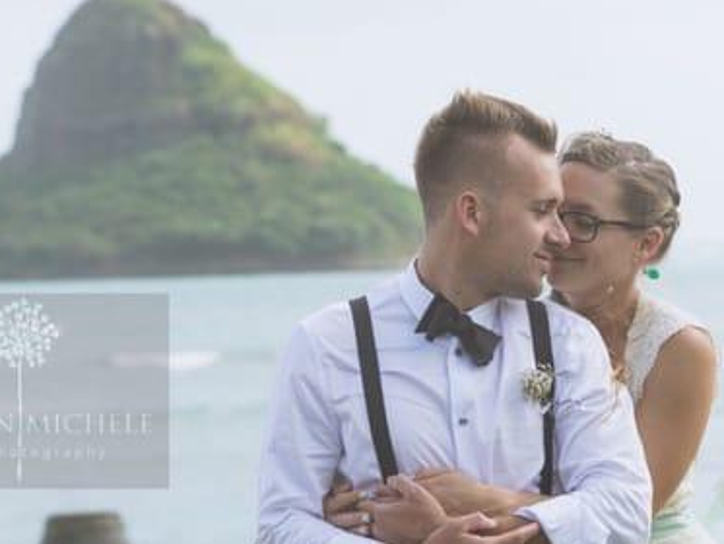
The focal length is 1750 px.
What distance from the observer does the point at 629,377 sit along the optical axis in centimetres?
281

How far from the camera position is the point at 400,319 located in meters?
2.55

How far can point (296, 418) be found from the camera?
2.50 m

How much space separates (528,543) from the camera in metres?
2.41

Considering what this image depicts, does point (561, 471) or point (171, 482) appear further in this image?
point (171, 482)

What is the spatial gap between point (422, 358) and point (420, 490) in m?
0.20

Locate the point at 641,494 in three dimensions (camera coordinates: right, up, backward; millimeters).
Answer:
(395, -314, -2464)

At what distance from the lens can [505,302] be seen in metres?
2.59

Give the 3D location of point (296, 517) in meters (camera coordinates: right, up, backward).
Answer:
(-0.09, -0.35, -2.48)

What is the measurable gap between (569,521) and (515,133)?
22.1 inches

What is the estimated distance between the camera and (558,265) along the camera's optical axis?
9.22ft

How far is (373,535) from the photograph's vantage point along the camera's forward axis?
97.1 inches

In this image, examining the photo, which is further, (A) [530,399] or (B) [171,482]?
(B) [171,482]

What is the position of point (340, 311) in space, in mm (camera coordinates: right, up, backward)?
(-31, -58, -2538)

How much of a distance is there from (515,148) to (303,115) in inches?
1342

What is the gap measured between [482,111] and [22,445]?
25935 mm

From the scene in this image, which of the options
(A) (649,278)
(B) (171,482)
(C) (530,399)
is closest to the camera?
(C) (530,399)

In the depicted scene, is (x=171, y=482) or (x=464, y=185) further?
(x=171, y=482)

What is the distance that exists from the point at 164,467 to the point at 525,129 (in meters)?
20.3

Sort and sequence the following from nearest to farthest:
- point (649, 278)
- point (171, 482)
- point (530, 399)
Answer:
1. point (530, 399)
2. point (649, 278)
3. point (171, 482)

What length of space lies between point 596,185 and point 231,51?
36.0 meters

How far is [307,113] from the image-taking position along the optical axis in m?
36.4

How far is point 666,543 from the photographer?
285 centimetres
